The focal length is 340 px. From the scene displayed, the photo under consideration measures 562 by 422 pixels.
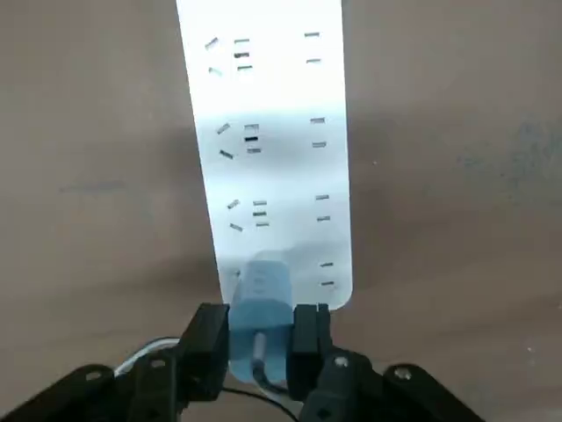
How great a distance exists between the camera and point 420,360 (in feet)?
0.83

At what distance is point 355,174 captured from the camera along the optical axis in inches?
8.32

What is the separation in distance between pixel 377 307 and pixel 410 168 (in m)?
0.10

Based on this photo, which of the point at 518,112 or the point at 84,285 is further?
the point at 84,285

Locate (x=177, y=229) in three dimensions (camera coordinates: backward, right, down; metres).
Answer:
(-0.218, -0.068, 0.010)

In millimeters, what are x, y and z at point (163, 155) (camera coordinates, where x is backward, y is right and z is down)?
(-204, -72, -36)

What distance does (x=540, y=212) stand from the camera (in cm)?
22.3

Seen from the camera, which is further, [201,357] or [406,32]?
[406,32]

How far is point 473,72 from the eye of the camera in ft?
0.65

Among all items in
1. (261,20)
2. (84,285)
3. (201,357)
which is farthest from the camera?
(84,285)

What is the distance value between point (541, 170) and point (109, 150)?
26.9cm

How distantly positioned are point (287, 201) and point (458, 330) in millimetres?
166

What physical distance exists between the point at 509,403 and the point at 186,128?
0.32 meters

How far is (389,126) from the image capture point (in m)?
0.20

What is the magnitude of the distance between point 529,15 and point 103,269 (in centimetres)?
29.9

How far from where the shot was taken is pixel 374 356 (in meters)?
0.25

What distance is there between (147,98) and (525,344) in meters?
0.31

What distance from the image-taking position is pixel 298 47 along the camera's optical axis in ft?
0.56

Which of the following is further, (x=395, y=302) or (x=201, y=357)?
(x=395, y=302)

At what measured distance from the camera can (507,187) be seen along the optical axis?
8.56 inches

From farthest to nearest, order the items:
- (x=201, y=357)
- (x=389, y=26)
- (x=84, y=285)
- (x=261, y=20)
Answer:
(x=84, y=285) → (x=389, y=26) → (x=261, y=20) → (x=201, y=357)

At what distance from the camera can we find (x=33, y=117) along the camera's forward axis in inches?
7.70

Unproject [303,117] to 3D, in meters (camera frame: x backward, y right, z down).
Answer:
(-0.180, 0.010, -0.052)
